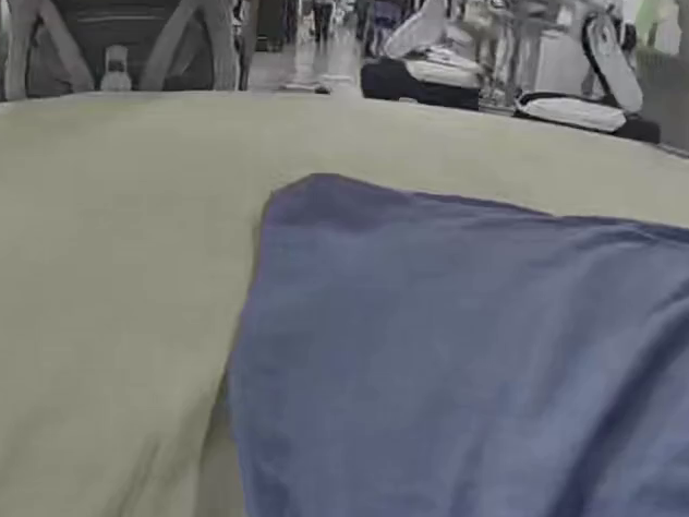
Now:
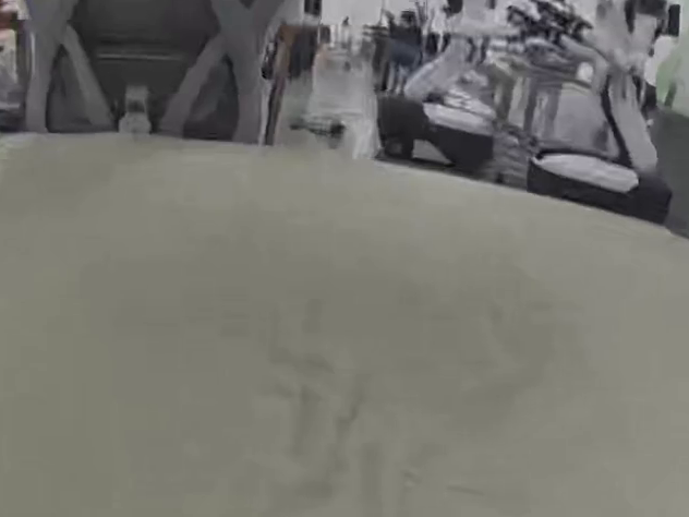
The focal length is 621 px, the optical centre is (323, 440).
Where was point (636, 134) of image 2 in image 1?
[619, 75]
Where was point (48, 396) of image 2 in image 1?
[29, 279]
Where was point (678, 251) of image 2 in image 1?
[662, 162]
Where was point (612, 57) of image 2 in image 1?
out of view
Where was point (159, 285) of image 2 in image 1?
[138, 195]
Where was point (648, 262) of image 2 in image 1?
[629, 168]
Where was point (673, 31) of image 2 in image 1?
out of view
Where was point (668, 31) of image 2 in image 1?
out of view
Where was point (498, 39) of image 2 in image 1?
out of view
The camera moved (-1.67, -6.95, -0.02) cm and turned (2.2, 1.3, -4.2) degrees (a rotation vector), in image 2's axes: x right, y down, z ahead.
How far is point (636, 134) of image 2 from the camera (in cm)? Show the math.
Same point in image 1: (619, 75)
Lens distortion: too large to triangulate
Estimated depth: about 251.6 cm
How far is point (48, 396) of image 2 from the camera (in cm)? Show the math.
Same point in image 1: (29, 279)
Lens distortion: too large to triangulate
Estimated depth: about 32.9 cm
